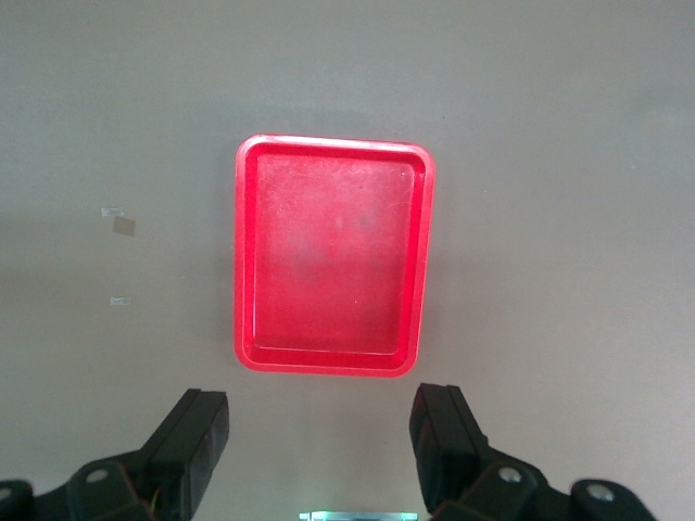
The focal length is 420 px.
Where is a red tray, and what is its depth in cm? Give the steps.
Location: (333, 212)
Edges: (323, 373), (337, 139)
Apparent size = √((337 - 323)² + (373 - 139)²) = 234 px
Real size ≈ 32.8 cm
Depth = focal length × real size / apparent size = 420 × 32.8 / 234 = 58.9 cm
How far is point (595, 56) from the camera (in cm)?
55.9
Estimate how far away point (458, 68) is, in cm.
56.0
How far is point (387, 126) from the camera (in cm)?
57.3
